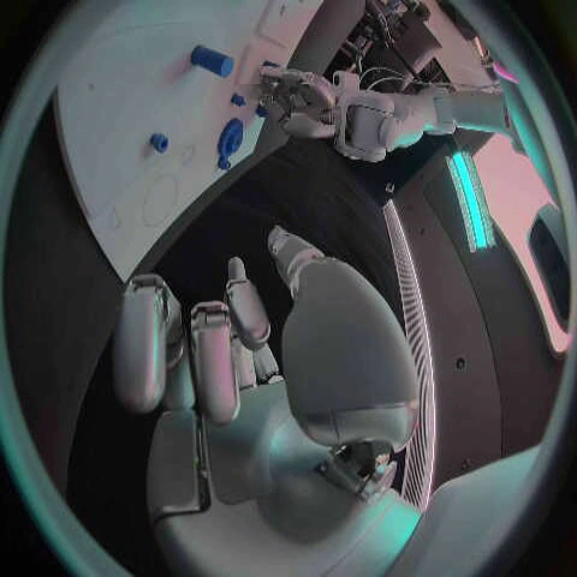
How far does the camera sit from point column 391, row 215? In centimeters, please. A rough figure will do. 197cm
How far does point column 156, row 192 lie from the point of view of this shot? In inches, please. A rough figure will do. 6in
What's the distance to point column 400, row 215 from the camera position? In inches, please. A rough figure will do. 72in
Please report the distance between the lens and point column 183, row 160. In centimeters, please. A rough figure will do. 16cm
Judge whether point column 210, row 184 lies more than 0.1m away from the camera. yes
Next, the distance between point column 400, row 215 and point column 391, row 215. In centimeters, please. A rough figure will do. 16cm
